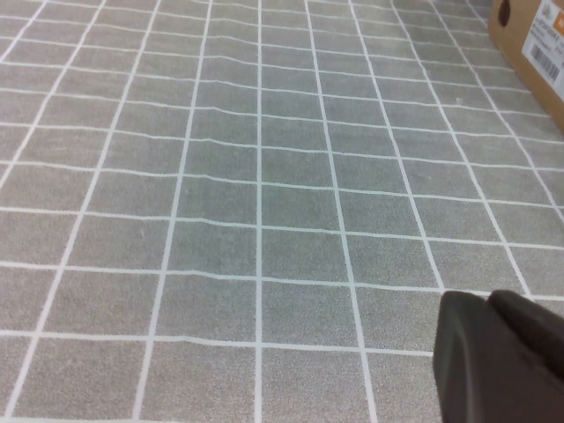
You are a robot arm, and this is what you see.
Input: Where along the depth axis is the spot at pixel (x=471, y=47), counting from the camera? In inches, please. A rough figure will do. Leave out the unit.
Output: 20
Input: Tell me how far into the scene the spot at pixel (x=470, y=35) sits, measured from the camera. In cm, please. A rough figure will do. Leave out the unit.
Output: 53
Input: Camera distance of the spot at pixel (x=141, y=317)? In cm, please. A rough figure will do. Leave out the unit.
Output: 25
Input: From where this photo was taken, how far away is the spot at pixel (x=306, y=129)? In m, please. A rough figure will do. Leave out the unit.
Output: 0.38
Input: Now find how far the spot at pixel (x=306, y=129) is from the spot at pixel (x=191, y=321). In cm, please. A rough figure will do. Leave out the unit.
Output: 18
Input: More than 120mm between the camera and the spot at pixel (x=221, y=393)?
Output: yes
